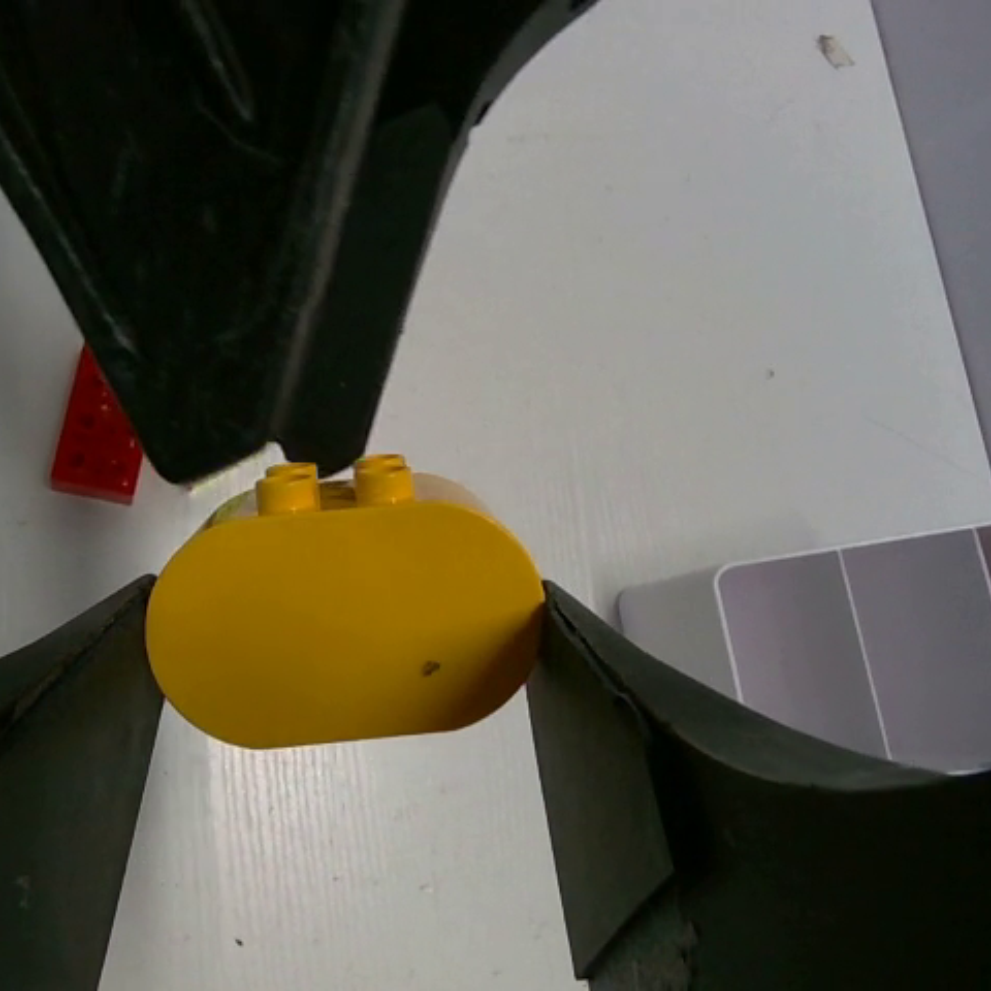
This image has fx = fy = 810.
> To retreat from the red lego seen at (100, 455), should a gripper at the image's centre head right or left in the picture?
right
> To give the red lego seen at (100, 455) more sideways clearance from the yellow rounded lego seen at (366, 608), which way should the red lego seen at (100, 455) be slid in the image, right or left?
left
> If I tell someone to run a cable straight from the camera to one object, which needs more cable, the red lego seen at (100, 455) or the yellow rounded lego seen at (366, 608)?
the red lego
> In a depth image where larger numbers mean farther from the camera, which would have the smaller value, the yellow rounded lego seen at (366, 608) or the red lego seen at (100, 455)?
the yellow rounded lego
